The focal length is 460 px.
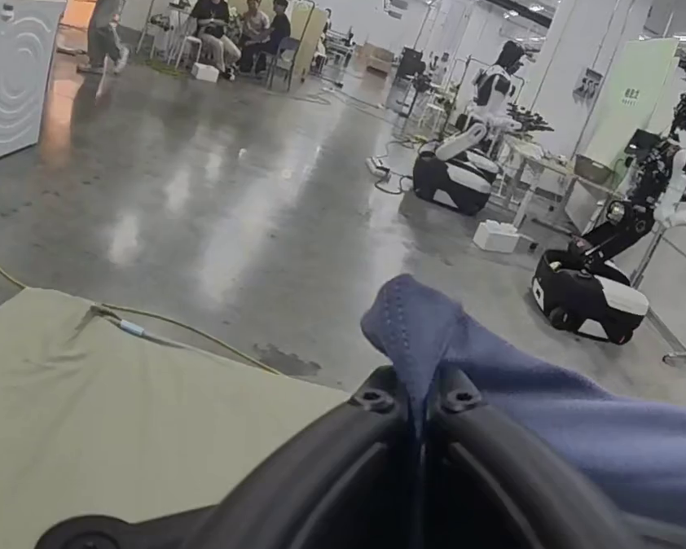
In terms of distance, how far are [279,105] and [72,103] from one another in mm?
2871

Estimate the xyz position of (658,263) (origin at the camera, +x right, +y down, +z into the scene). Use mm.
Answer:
(2399, 19, 3012)

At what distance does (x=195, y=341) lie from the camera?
161.1cm

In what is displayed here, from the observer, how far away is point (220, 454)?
0.714m

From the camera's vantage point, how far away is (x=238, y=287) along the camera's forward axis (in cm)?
199.6

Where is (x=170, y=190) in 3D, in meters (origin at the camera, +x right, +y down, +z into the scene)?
(-1.011, -0.449, 2.573)

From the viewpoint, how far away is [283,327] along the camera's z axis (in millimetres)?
1855

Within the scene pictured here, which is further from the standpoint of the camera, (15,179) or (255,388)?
(15,179)

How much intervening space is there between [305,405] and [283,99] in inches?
222.57

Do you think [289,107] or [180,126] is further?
[289,107]

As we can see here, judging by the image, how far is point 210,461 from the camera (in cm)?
69.6

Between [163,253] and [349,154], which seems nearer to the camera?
[163,253]

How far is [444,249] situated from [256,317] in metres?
1.666

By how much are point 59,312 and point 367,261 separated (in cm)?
193.4

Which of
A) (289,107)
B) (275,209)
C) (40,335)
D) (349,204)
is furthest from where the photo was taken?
(289,107)

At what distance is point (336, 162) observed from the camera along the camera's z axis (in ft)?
13.766

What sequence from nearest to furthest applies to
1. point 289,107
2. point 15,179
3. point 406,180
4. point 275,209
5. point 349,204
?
point 15,179, point 275,209, point 349,204, point 406,180, point 289,107

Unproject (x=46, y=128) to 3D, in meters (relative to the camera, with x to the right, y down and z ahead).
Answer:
(-1.997, -0.829, 2.588)

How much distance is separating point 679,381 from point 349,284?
6.706 ft

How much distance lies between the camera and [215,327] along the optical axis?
1714 mm

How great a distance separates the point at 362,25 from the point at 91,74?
465.7 centimetres

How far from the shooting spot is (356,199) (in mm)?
3482

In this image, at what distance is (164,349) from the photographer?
0.873m
